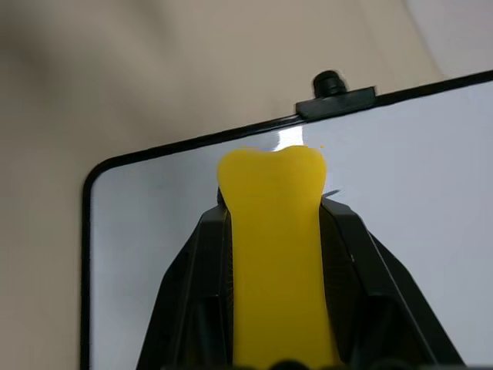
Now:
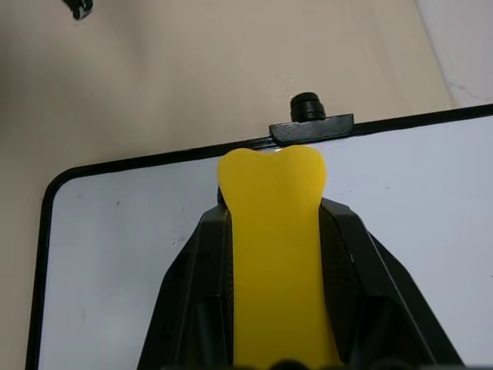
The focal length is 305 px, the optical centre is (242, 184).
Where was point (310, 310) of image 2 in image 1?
moved
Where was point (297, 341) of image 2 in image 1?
moved
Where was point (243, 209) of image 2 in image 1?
moved
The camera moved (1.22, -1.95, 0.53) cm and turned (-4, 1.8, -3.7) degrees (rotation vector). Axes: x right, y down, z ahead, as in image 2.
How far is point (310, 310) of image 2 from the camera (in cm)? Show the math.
Match in image 1: it moved, so can't triangulate
Estimated depth ≈ 7.9 cm
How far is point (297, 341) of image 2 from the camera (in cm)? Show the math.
Match in image 1: it moved, so can't triangulate
Estimated depth ≈ 7.8 cm
